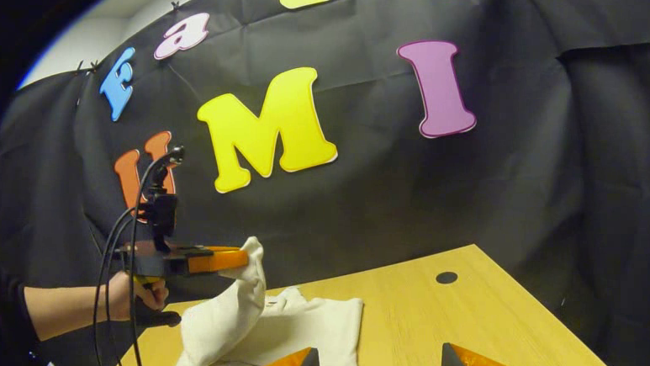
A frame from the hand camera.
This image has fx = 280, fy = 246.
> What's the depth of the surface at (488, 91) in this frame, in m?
approx. 0.626 m
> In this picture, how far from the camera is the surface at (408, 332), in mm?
approx. 426 mm
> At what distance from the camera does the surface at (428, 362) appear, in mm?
approx. 327 mm
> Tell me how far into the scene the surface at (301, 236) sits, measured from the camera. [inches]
approx. 30.4 in
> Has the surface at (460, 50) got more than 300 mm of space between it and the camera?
yes
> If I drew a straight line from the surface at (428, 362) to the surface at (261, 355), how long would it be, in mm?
approx. 339 mm
